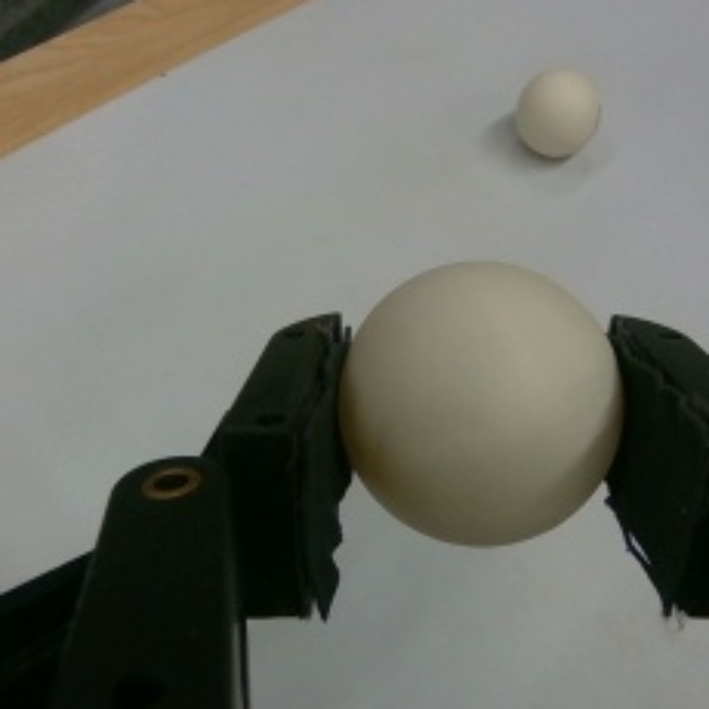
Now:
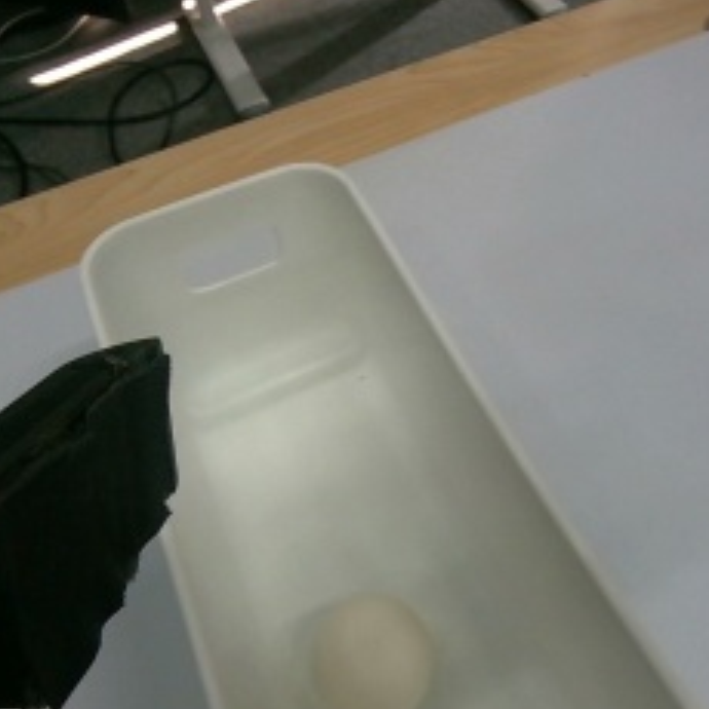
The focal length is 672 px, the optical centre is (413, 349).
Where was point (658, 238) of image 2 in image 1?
[240, 277]
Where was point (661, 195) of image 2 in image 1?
[246, 219]
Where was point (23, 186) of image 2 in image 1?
out of view
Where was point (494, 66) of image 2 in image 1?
[70, 69]
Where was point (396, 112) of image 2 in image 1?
out of view
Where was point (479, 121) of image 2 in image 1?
[26, 154]
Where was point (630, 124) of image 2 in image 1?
[215, 131]
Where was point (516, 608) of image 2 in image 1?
out of view
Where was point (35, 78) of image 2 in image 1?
out of view
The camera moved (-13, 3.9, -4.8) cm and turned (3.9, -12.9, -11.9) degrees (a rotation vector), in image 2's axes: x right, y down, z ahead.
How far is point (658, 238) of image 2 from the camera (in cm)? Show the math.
Same point in image 1: (240, 277)
Lens distortion: small
Corrected for the turn = (240, 277) rotated by (-3.9, 12.9, 11.9) degrees = (408, 307)
Parallax in x = 408 − 658 = -250 px
Pixels from centre = 408 − 413 = -5 px
Depth = (focal length × move right − pixels from centre × move ahead) ÷ parallax = (672 × (-13) − (-5) × (-4.8)) ÷ (-250) = (-8736 − 24) ÷ (-250) = -8760 ÷ (-250) = 35.0 cm
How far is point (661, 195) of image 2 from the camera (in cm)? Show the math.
Same point in image 1: (246, 219)
Lens distortion: small
Corrected for the turn = (246, 219) rotated by (-3.9, 12.9, 11.9) degrees = (425, 253)
Parallax in x = 425 − 661 = -236 px
Pixels from centre = 425 − 413 = 12 px
Depth = (focal length × move right − pixels from centre × move ahead) ÷ parallax = (672 × (-13) − 12 × (-4.8)) ÷ (-236) = (-8736 − (-57.6)) ÷ (-236) = -8678.4 ÷ (-236) = 36.8 cm
